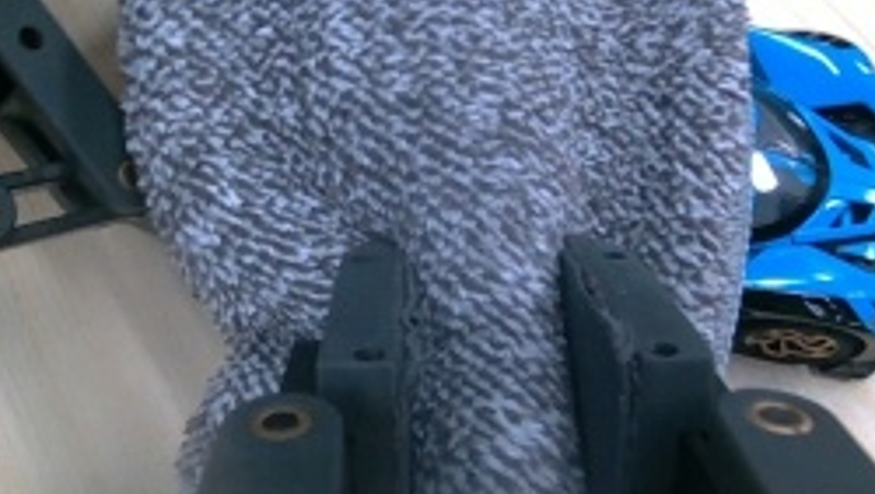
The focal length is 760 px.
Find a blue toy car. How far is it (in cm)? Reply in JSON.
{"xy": [852, 211], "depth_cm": 14.8}
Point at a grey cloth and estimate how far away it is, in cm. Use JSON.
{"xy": [435, 12], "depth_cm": 10.1}
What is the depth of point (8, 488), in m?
0.141
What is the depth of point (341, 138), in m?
0.097
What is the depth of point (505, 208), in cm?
9.6
